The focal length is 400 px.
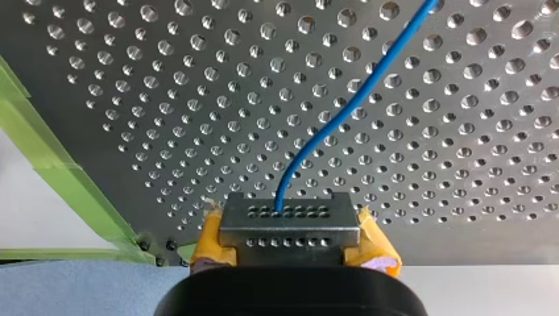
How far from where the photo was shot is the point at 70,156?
30.7 cm

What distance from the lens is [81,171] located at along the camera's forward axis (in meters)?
0.321

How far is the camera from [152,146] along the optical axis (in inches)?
11.35

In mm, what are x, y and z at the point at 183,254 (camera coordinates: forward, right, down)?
(399, -98, 86)

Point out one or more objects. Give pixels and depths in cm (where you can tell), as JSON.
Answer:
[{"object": "small metal block", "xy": [290, 219], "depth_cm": 11.9}, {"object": "blue cable", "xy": [343, 111]}]

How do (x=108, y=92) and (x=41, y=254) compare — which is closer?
(x=108, y=92)

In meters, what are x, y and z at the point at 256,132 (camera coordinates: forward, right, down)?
(0.264, -0.017, -0.025)

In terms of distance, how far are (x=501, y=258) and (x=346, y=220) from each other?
28.1 cm

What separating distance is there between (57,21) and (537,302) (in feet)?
1.496

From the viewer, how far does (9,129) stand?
291 millimetres

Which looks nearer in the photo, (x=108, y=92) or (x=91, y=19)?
(x=91, y=19)

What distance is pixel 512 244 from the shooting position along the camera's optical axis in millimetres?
318

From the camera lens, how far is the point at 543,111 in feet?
0.732

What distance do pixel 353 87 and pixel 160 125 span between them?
132 millimetres

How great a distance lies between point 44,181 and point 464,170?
330 millimetres

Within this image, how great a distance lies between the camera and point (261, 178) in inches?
11.77

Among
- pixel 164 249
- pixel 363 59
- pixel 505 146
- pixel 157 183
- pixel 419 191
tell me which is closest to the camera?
pixel 363 59

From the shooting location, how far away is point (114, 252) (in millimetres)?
425
